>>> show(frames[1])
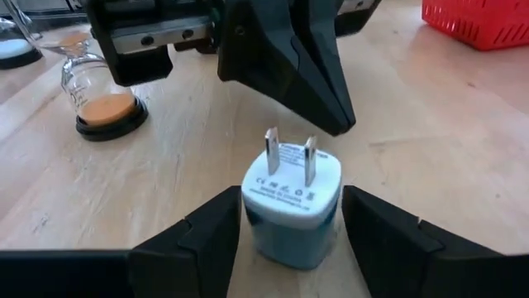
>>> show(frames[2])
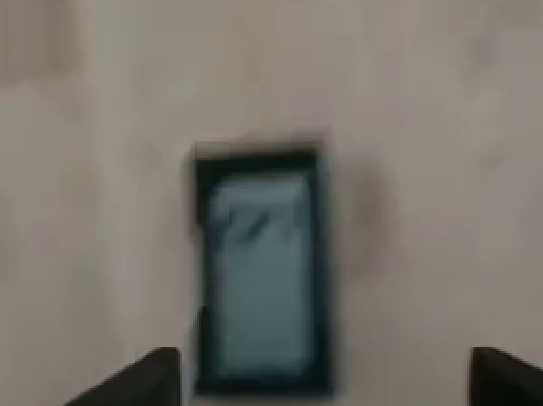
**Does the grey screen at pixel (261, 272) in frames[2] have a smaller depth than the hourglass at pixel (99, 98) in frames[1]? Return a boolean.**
true

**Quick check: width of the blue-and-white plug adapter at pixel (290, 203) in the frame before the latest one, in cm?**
3.1 cm

